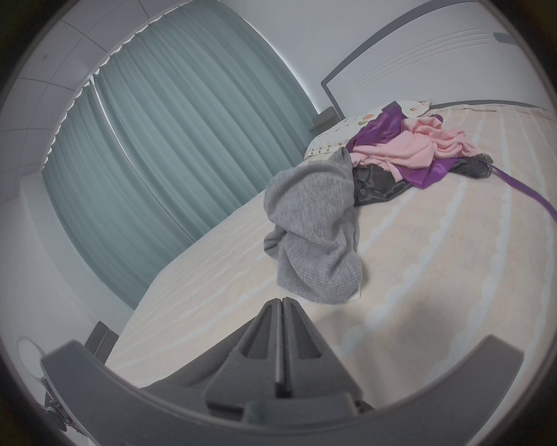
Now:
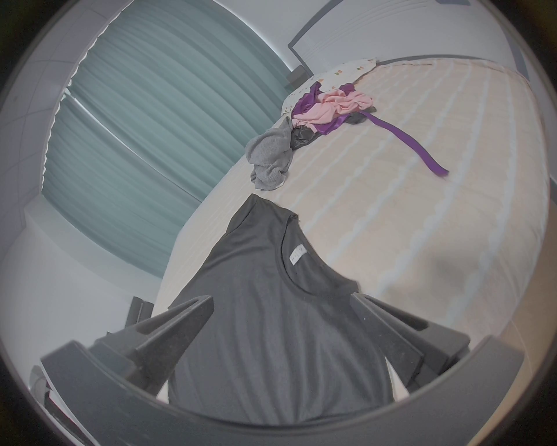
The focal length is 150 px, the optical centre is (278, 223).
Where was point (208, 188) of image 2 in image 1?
[205, 228]
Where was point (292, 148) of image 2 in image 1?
[356, 203]
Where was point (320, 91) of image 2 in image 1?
[405, 116]
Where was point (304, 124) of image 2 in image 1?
[377, 163]
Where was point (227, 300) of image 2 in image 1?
out of view
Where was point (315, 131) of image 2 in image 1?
[399, 179]
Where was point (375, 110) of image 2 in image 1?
[491, 160]
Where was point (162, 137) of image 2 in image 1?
[168, 157]
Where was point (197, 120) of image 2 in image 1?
[210, 148]
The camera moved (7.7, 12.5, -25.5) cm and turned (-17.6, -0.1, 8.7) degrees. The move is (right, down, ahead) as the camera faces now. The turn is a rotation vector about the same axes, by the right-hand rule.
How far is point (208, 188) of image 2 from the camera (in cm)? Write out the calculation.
In image 1: (205, 228)
Lens distortion: small
With the camera's turn undone = (205, 228) rotated by (17.6, 0.1, -8.7) degrees = (201, 193)
Disparity in x = 201 − 208 = -7 px, too small to triangulate
Depth by eye ≈ 158.5 cm
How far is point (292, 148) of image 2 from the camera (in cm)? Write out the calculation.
In image 1: (356, 203)
Lens distortion: too large to triangulate
Depth by eye ≈ 48.8 cm
